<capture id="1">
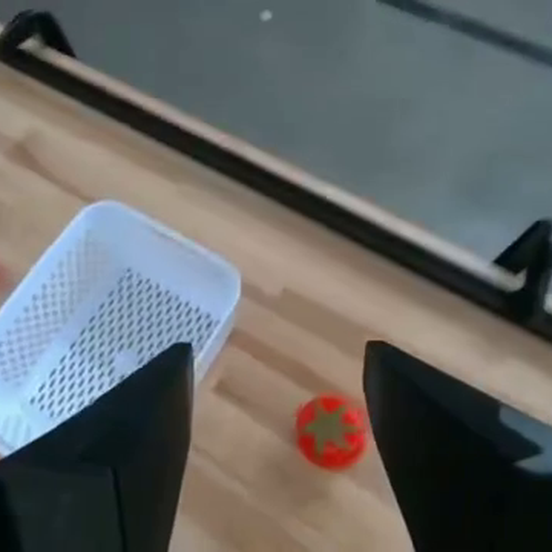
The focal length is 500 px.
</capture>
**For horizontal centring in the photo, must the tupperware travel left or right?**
right

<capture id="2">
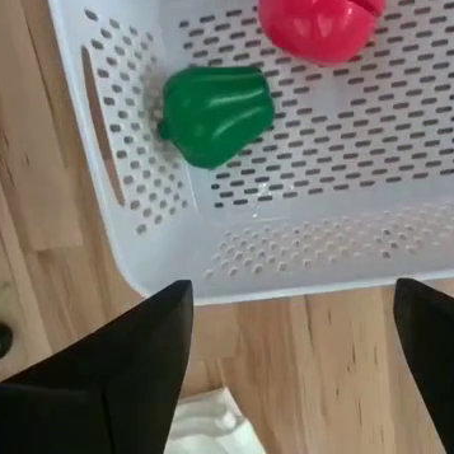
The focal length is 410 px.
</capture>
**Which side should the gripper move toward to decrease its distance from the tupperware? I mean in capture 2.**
right

